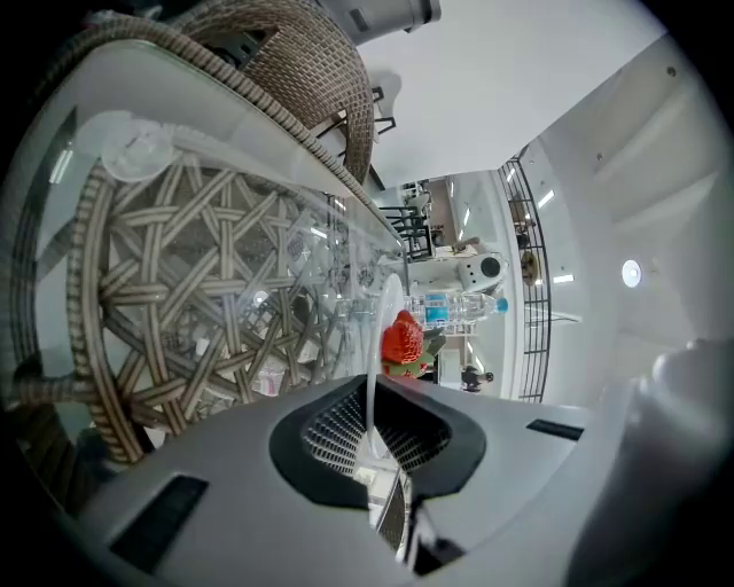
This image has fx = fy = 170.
> Check whether the distance from the camera to the spot at 418,169 is below 290 cm.
yes
> How far off is the spot at 380,239 from the spot at 251,170?
23.6 cm
> Report the depth value at the spot at 251,170.
8.0 cm
